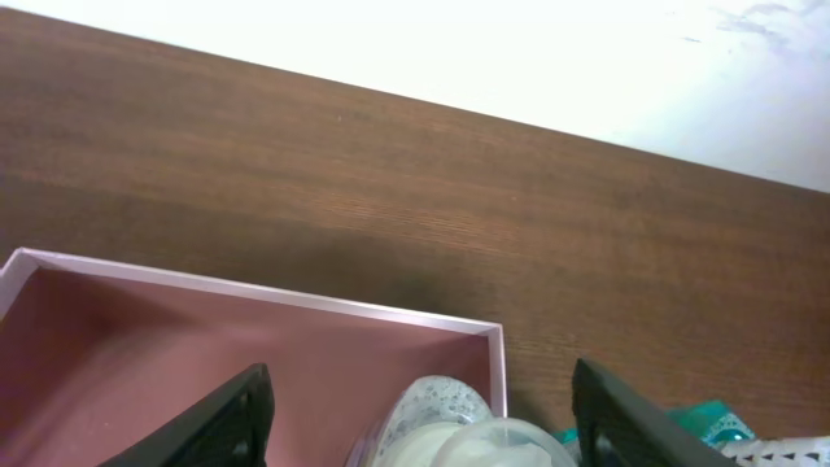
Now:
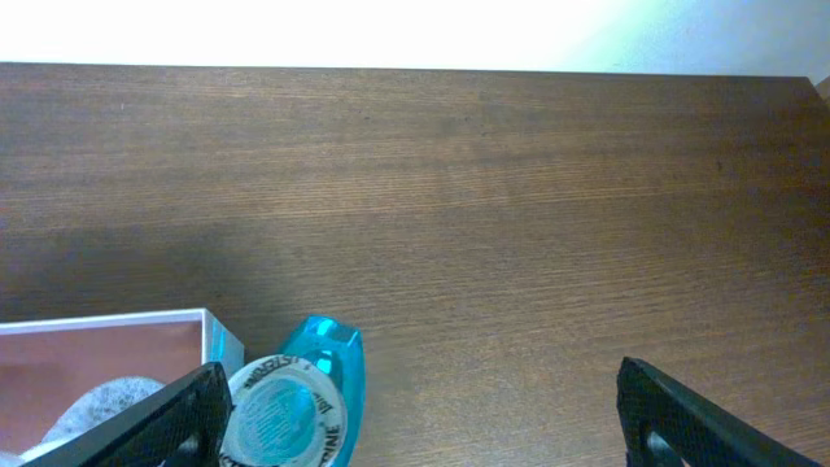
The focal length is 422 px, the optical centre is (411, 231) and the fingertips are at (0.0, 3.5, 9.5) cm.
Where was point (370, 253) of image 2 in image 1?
[556, 305]
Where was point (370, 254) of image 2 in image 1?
[556, 306]
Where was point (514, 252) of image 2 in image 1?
[688, 334]
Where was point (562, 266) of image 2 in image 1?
[735, 358]
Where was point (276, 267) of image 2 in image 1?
[470, 299]
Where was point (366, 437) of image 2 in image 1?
out of view
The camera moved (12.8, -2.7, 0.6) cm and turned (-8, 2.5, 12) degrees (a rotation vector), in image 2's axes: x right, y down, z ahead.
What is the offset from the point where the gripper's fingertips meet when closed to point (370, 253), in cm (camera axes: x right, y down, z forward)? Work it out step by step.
Match in image 1: (556, 305)
Lens distortion: small
With the camera's turn undone = (556, 305) rotated by (8, -2.5, -12) degrees = (540, 216)
Parallax in x = 540 - 370 = 170 px
Pixels from centre = 540 - 411 = 129 px
Depth = (focal length · move right - pixels from centre · move ahead) / parallax = (422 · 12.8 - 129 · 0.6) / 170 = (5401.6 - 77.4) / 170 = 5324.2 / 170 = 31.3 cm
Right of the camera = (x - centre x) · depth / focal length = (370 - 411) · 31.3 / 422 = -3.0 cm
Down from the camera = (y - centre y) · depth / focal length = (253 - 231) · 31.3 / 422 = 1.6 cm
From the fingertips = (right, down, depth) - fingertips = (-3.0, 1.6, 31.3) - (0.0, 3.5, 9.5) = (-3.0, -1.9, 21.8) cm
Between the fingers? no
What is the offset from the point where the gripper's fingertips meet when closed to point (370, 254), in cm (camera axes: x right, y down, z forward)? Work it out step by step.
Match in image 1: (556, 306)
Lens distortion: small
With the camera's turn undone = (556, 306) rotated by (8, -2.5, -12) degrees = (540, 217)
Parallax in x = 540 - 370 = 170 px
Pixels from centre = 540 - 411 = 129 px
Depth = (focal length · move right - pixels from centre · move ahead) / parallax = (422 · 12.8 - 129 · 0.6) / 170 = (5401.6 - 77.4) / 170 = 5324.2 / 170 = 31.3 cm
Right of the camera = (x - centre x) · depth / focal length = (370 - 411) · 31.3 / 422 = -3.0 cm
Down from the camera = (y - centre y) · depth / focal length = (254 - 231) · 31.3 / 422 = 1.7 cm
From the fingertips = (right, down, depth) - fingertips = (-3.0, 1.7, 31.3) - (0.0, 3.5, 9.5) = (-3.0, -1.8, 21.8) cm
Between the fingers? no
